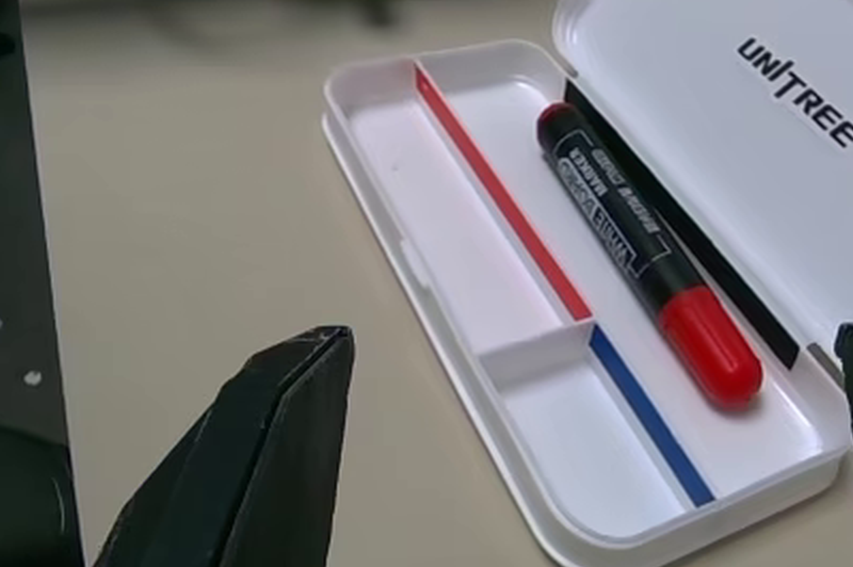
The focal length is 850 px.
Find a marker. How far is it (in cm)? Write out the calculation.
Location: (664, 278)
Endpoints: (623, 273), (672, 239)
Span in the image = √((672 − 623)² + (273 − 239)²) = 60 px
Physical span ≈ 1.7 cm
Distance from the camera = focal length × physical span ÷ span in the image = 850 × 1.7 ÷ 60 = 24.1 cm
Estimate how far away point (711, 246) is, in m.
0.24
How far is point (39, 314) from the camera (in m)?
1.23
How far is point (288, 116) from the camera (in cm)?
29.1
